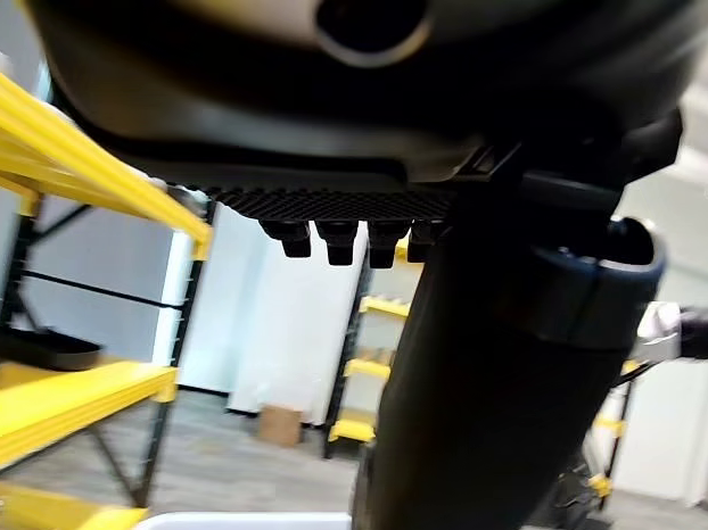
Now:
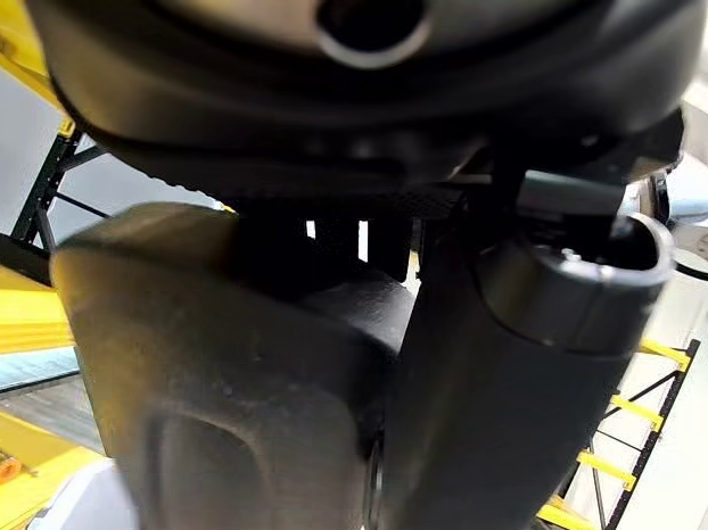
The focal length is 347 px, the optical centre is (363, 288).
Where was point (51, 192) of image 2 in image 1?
[20, 272]
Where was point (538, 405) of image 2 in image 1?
on the gripper
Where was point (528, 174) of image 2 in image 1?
on the gripper
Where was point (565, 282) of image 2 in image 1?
on the gripper
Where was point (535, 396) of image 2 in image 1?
on the gripper
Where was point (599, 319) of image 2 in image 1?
on the gripper
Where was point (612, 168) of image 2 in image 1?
on the gripper
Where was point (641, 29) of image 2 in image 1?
on the gripper
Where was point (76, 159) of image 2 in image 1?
[42, 236]
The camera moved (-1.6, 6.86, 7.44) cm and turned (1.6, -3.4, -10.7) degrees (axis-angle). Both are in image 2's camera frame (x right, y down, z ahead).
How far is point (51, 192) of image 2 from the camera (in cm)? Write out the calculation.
Same point in image 1: (20, 272)
Lens distortion: small
Corrected for the turn = (20, 272) rotated by (-1.6, 3.4, 10.7) degrees = (67, 224)
Shift in y = 224 - 192 = 32 px
Pixels from centre = 224 - 288 = -64 px
Depth = (focal length * move down - pixels from centre * move ahead) / shift = (347 * 6.86 - (-64) * 7.44) / 32 = (2380.42 - (-476.16)) / 32 = 2856.58 / 32 = 89.3 cm
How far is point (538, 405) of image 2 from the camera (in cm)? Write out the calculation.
Same point in image 1: it moves with the camera, so can't triangulate
Estimated depth ~ 7.6 cm
